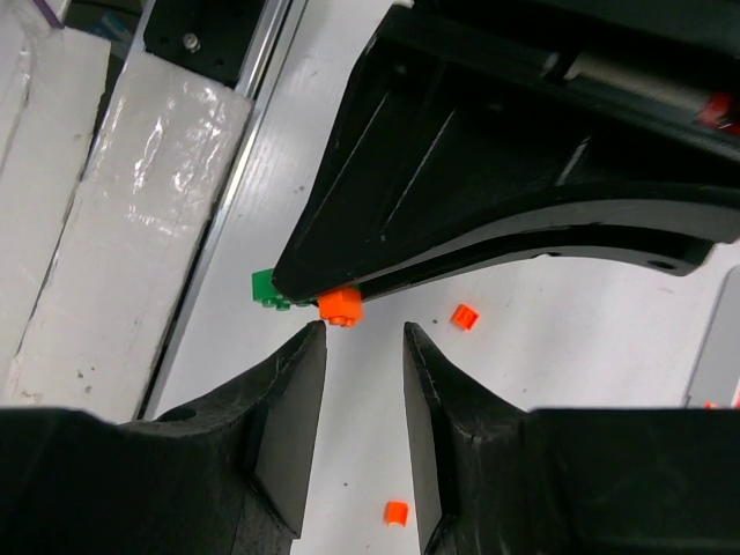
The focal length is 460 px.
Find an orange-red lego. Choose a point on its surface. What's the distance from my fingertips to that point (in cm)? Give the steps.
Where the fingertips would meet: at (363, 331), depth: about 14.9 cm
Orange-red lego: at (340, 306), depth: about 14.0 cm
Ahead = object depth - fingertip depth = 14.0 - 14.9 = -0.9 cm
Right of the fingertips: about -0.7 cm
Down from the fingertips: about -0.9 cm
Straight-line distance = sqrt(ahead^2 + right^2 + down^2) = sqrt((-0.9)^2 + (-0.7)^2 + (-0.9)^2) = 1.5 cm
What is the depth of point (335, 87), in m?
0.36
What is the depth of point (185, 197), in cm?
33.7
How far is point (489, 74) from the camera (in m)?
0.11
